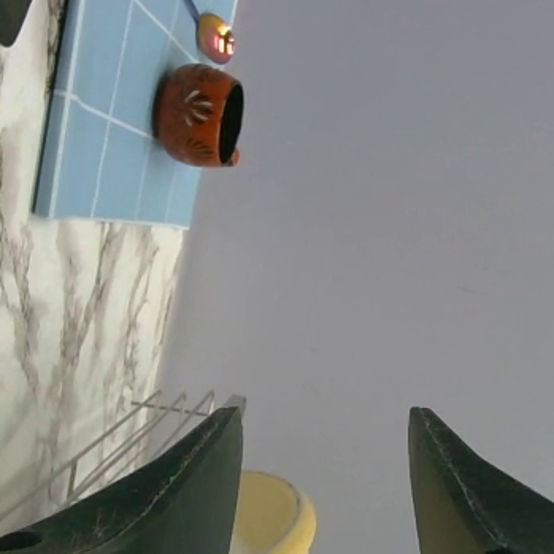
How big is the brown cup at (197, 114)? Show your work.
Real size ≈ 7.8 cm
Opposite edges: (192, 163), (203, 65)
Size in pixels = √((203 - 192)² + (163 - 65)²) = 99 px
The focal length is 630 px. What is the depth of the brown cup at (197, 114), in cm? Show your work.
Depth = focal length × real size / size in pixels = 630 × 7.8 / 99 = 49.6 cm
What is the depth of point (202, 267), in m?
0.71
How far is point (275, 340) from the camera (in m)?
0.72
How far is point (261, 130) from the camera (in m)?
0.69
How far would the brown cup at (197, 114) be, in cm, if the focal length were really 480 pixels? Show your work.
Depth = focal length × real size / size in pixels = 480 × 7.8 / 99 = 37.8 cm
